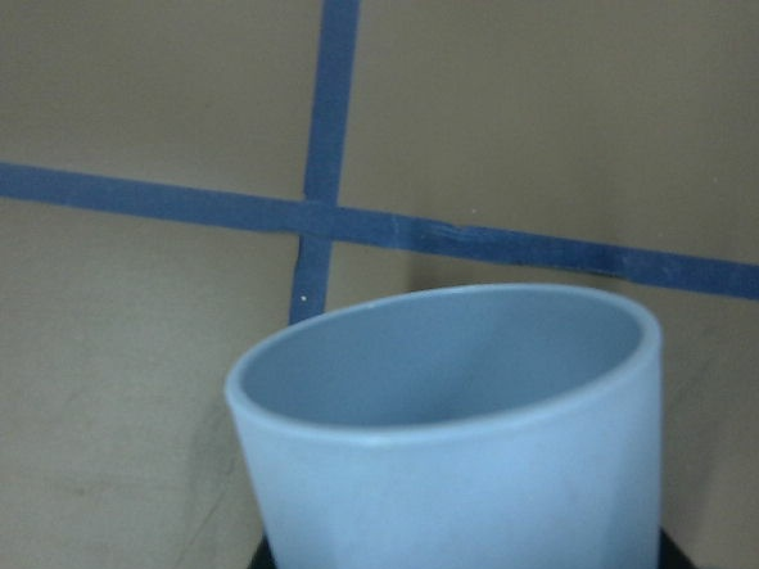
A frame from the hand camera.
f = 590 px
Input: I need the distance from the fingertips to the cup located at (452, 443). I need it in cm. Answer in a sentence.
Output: It's 7.4 centimeters.
